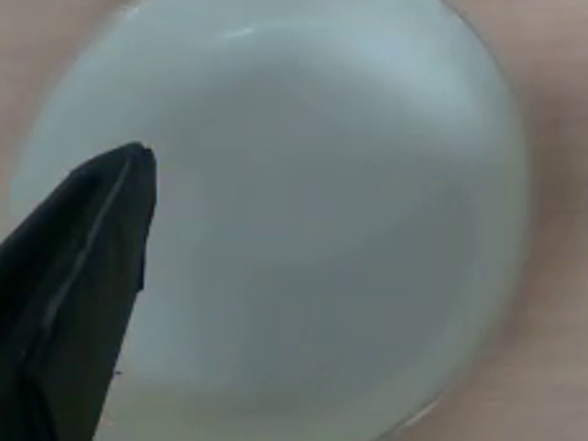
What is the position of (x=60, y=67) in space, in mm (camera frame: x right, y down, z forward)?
(-75, -50, 287)

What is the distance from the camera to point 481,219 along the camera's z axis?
8.36 inches

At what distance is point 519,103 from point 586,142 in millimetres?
22

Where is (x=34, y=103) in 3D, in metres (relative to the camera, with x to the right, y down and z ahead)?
(-0.083, -0.038, 0.286)

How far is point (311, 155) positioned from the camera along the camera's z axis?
0.245 meters

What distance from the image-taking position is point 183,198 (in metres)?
0.252

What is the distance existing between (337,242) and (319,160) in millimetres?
26

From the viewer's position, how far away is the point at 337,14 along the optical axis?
0.797 feet

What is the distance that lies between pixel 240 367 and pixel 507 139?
0.301 feet

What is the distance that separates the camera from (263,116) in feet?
0.826

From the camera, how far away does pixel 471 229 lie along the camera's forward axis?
0.703 ft

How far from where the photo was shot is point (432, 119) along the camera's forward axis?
23.2cm

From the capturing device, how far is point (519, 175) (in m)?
0.206

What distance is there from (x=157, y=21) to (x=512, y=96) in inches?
4.17

